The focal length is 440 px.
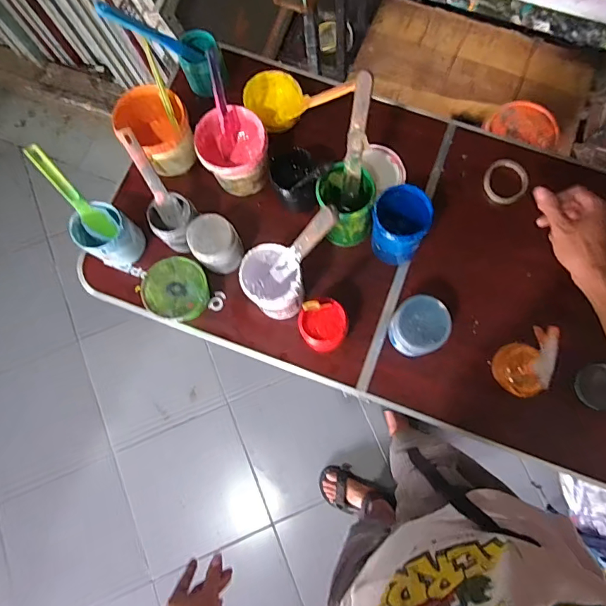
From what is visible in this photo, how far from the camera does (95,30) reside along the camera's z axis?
4.494ft

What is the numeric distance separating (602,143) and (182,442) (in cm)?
169.8

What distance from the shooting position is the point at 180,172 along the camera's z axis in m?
0.917

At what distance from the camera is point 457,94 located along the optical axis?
4.930 feet

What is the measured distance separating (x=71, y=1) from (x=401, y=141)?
1043 mm

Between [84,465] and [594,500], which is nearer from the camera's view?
[594,500]

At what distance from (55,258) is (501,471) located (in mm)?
1709

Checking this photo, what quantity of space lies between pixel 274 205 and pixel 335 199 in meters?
0.137

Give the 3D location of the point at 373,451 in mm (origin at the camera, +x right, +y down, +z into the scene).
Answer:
(232, 481, 1422)

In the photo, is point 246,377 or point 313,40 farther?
point 246,377

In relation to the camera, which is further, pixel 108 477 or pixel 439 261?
pixel 108 477

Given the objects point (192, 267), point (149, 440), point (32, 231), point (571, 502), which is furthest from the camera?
point (32, 231)

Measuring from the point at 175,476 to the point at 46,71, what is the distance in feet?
5.007

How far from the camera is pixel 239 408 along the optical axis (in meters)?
1.499

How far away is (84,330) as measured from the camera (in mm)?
1547

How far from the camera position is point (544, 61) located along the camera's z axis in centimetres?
142.6

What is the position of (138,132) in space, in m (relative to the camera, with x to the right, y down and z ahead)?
(-0.314, -0.330, 0.859)

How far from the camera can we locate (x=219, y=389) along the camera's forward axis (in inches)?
59.43

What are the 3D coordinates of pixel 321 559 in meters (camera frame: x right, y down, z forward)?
(0.064, 0.810, 1.404)

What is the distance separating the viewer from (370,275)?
84.4cm

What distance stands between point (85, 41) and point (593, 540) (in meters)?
2.113

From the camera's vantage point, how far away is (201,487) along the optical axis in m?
1.469

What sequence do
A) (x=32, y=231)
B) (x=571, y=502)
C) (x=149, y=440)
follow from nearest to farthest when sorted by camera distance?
(x=571, y=502) < (x=149, y=440) < (x=32, y=231)
